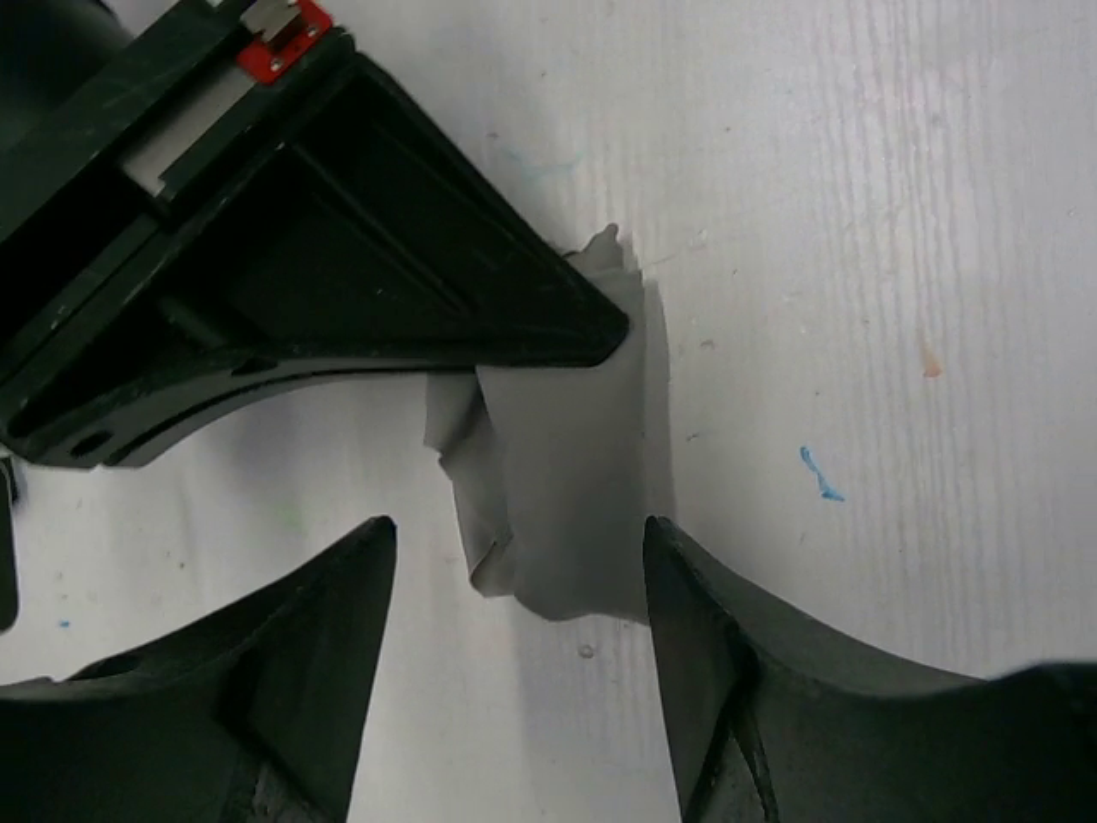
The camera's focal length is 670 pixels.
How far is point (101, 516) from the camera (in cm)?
23.7
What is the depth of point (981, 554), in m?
0.157
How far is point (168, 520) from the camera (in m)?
0.228
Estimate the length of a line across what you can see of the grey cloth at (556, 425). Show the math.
Physical size ≈ 6.2 cm
Edges: (427, 430), (643, 422)
Size in the image = √((643 − 427)² + (430 − 422)²) = 216 px
